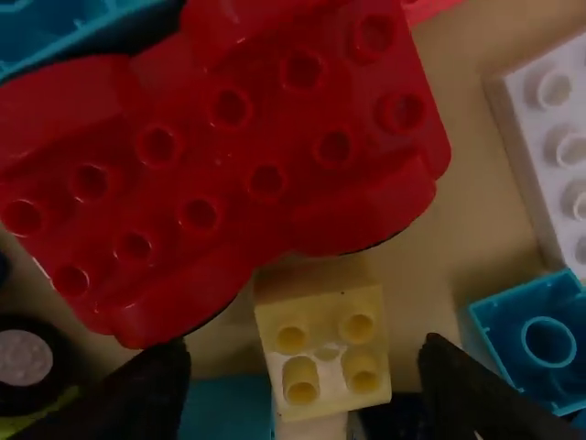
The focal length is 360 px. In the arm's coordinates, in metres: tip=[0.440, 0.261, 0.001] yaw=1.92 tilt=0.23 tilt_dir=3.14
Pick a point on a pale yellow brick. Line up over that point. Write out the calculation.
Pale yellow brick: pixel (326, 345)
Going straight down, the gripper lands at: (302, 353)
Offset right in the image ~ 0.007 m
Offset up in the image ~ 0.004 m
Image right, in the arm's axes = (cos(yaw), sin(yaw)) = (cos(1.92), sin(1.92)) = (-0.342, 0.940)
Image up, in the arm's axes = (-sin(yaw), cos(yaw)) = (-0.940, -0.342)
Move = offset right * image right + offset up * image up = 0.007 * (-0.342, 0.940) + 0.004 * (-0.940, -0.342) = (-0.006, 0.005) m
Goal = tip + move = (0.440, 0.261) + (-0.006, 0.005) = (0.434, 0.266) m
Length of the move = sqrt((-0.006)**2 + 0.005**2) = 0.008 m
Lined up already (within 0.02 m)? 0.008 < 0.02, so yes
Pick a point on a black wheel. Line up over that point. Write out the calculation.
Black wheel: pixel (28, 360)
Going straight down, the gripper lands at: (302, 353)
Offset right in the image ~ -0.073 m
Offset up in the image ~ -0.001 m
Image right, in the arm's axes = (cos(yaw), sin(yaw)) = (cos(1.92), sin(1.92)) = (-0.342, 0.940)
Image up, in the arm's axes = (-sin(yaw), cos(yaw)) = (-0.940, -0.342)
Move = offset right * image right + offset up * image up = -0.073 * (-0.342, 0.940) + (-0.001) * (-0.940, -0.342) = (0.026, -0.068) m
Goal = tip + move = (0.440, 0.261) + (0.026, -0.068) = (0.466, 0.193) m
Length of the move = sqrt(0.026**2 + (-0.068)**2) = 0.073 m
Lined up already (within 0.02 m)? 0.073 >= 0.02, so no
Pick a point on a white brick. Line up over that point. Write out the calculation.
White brick: pixel (549, 138)
Going straight down, the gripper lands at: (302, 353)
Offset right in the image ~ 0.068 m
Offset up in the image ~ 0.055 m
Image right, in the arm's axes = (cos(yaw), sin(yaw)) = (cos(1.92), sin(1.92)) = (-0.342, 0.940)
Image up, in the arm's axes = (-sin(yaw), cos(yaw)) = (-0.940, -0.342)
Move = offset right * image right + offset up * image up = 0.068 * (-0.342, 0.940) + 0.055 * (-0.940, -0.342) = (-0.075, 0.045) m
Goal = tip + move = (0.440, 0.261) + (-0.075, 0.045) = (0.365, 0.306) m
Length of the move = sqrt((-0.075)**2 + 0.045**2) = 0.087 m
Lined up already (within 0.02 m)? 0.087 >= 0.02, so no
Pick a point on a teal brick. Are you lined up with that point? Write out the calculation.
Teal brick: pixel (539, 338)
Going straight down, the gripper lands at: (302, 353)
Offset right in the image ~ 0.070 m
Offset up in the image ~ -0.002 m
Image right, in the arm's axes = (cos(yaw), sin(yaw)) = (cos(1.92), sin(1.92)) = (-0.342, 0.940)
Image up, in the arm's axes = (-sin(yaw), cos(yaw)) = (-0.940, -0.342)
Move = offset right * image right + offset up * image up = 0.070 * (-0.342, 0.940) + (-0.002) * (-0.940, -0.342) = (-0.022, 0.066) m
Goal = tip + move = (0.440, 0.261) + (-0.022, 0.066) = (0.418, 0.327) m
Length of the move = sqrt((-0.022)**2 + 0.066**2) = 0.070 m
Lined up (within 0.02 m)? 0.070 >= 0.02, so no
